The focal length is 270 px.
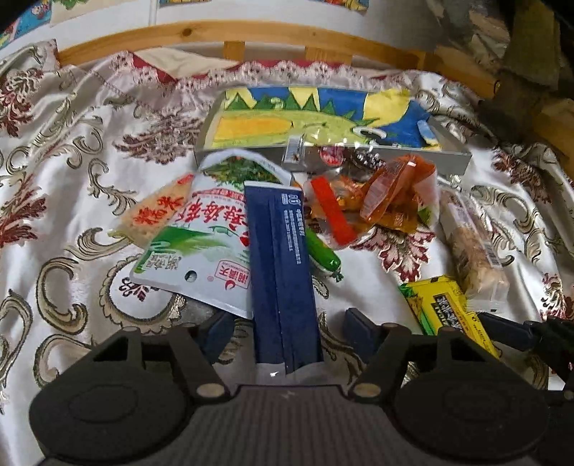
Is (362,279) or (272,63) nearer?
(362,279)

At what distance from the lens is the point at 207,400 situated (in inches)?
2.19

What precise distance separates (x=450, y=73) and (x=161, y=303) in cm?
79.0

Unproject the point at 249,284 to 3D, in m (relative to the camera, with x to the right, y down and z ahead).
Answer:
(-0.023, 0.020, 0.152)

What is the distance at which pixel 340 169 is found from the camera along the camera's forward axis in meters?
0.25

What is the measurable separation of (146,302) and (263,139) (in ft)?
0.89

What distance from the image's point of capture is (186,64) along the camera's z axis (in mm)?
409

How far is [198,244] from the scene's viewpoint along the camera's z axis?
159 millimetres

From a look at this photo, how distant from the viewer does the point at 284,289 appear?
151 millimetres

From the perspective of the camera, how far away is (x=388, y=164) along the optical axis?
194mm

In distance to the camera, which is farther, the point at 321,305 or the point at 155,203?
the point at 155,203

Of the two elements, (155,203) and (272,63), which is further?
(272,63)

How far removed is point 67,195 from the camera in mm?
190

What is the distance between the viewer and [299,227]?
17.9cm

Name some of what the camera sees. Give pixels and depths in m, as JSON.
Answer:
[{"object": "dark blue packet", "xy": [282, 272], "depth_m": 0.156}, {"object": "white-green pouch", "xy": [201, 244], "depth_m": 0.159}, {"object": "orange snack bag", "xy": [377, 201], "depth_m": 0.196}]

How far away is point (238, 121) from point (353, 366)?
1.241 ft

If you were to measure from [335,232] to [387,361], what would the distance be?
0.463 ft

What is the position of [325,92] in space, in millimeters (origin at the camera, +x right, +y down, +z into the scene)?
(66, -291, 430)
